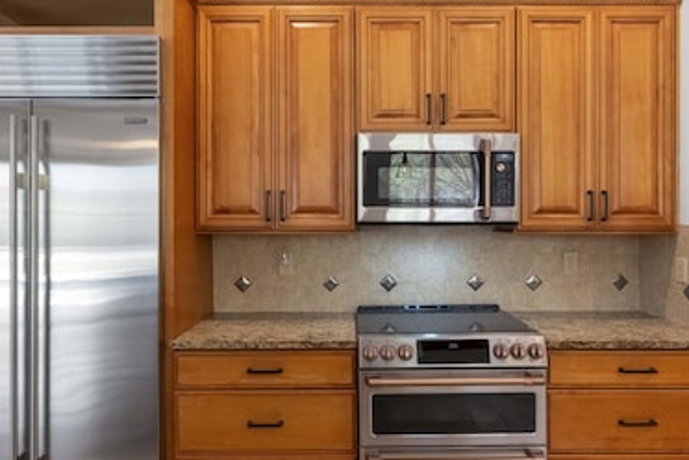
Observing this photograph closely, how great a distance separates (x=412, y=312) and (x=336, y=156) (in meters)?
0.91

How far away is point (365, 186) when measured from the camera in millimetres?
2741

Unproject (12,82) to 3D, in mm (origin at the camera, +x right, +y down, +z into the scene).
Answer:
(-1354, -600, 2387)

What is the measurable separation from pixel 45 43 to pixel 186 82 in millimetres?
571

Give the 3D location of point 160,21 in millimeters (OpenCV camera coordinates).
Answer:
(-772, -873, 2453)

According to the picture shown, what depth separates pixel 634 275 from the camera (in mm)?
3144

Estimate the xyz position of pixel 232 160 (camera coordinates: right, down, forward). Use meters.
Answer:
(-0.53, -0.33, 2.78)

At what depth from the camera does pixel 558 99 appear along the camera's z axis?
110 inches

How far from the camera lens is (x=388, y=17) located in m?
2.78

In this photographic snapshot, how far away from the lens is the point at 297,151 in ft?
9.11

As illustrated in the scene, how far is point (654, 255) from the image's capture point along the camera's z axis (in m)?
3.00

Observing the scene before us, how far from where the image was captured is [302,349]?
2.46 metres

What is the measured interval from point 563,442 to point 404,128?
154 centimetres

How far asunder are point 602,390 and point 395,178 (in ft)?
4.17

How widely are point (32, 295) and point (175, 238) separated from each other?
0.61 m

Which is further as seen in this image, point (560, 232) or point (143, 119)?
point (560, 232)

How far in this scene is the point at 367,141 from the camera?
273 cm

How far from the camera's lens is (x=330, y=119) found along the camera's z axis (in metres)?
2.78

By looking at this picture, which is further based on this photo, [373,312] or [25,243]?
[373,312]

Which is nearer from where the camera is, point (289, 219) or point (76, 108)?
point (76, 108)

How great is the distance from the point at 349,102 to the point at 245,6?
0.67 m
